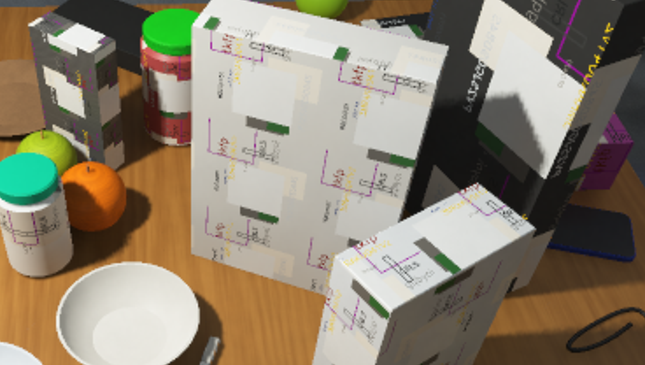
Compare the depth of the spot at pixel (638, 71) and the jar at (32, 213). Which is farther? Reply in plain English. When the spot at pixel (638, 71) and the jar at (32, 213) are compared by camera distance, the farther is the spot at pixel (638, 71).
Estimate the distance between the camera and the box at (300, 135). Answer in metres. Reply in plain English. The camera's distance to the box at (300, 135) comes out to 0.706 m.
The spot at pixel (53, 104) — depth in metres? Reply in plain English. Along the camera's viewing axis, the spot at pixel (53, 104) is 0.894 m out.
